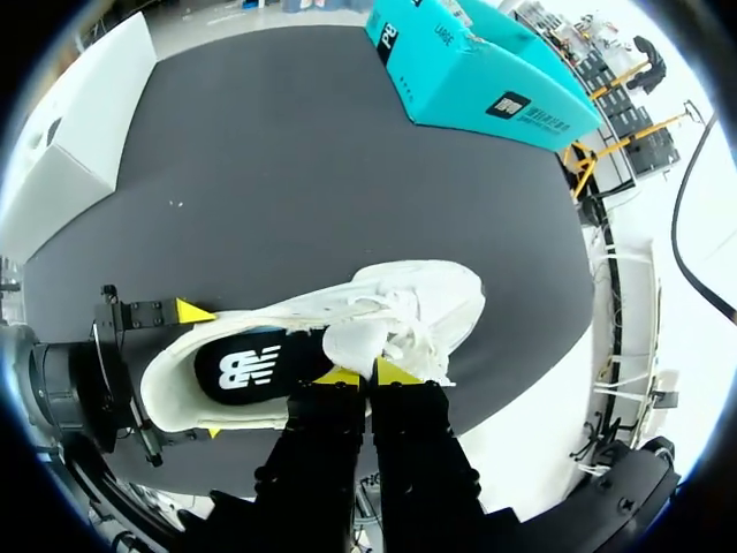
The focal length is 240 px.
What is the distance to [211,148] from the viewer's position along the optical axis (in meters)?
0.21

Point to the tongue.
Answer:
(358, 343)

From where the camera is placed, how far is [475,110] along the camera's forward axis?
9.90 inches

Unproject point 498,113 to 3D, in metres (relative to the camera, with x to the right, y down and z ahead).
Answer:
(0.182, -0.225, 0.258)

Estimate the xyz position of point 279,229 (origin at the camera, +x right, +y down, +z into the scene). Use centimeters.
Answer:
(-8.8, -4.0, 22.2)

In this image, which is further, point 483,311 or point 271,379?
point 483,311

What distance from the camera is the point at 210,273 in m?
0.20

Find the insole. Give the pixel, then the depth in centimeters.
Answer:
(248, 364), 16.7 centimeters

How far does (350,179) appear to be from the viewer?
0.812 ft

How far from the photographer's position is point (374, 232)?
9.74 inches

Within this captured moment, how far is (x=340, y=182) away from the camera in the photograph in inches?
9.60

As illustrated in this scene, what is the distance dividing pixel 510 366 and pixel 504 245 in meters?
0.17

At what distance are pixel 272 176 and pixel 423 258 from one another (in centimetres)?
18.2

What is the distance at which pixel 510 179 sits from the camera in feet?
1.05

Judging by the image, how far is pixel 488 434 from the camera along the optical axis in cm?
30.1

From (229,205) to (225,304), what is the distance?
9.8 centimetres

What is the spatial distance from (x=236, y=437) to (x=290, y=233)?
0.22m

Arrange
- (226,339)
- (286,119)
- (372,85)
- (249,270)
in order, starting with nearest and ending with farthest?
(226,339) < (249,270) < (286,119) < (372,85)

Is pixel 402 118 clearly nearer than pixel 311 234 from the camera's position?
No
